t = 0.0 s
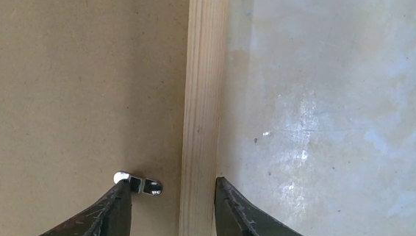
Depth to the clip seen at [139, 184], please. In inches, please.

6

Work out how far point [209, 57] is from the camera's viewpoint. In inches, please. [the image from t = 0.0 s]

6

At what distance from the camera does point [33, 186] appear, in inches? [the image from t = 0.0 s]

6

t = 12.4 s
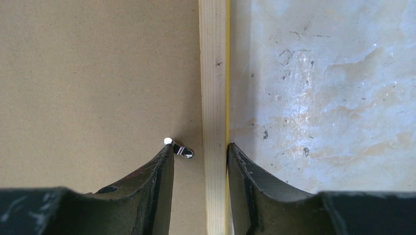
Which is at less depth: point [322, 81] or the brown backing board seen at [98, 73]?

point [322, 81]

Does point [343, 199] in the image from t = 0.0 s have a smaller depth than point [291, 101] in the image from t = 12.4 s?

No.

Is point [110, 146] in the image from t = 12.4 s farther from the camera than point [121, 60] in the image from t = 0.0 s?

Yes.

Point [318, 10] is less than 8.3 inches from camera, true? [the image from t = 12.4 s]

Yes.

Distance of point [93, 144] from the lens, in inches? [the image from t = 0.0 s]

6

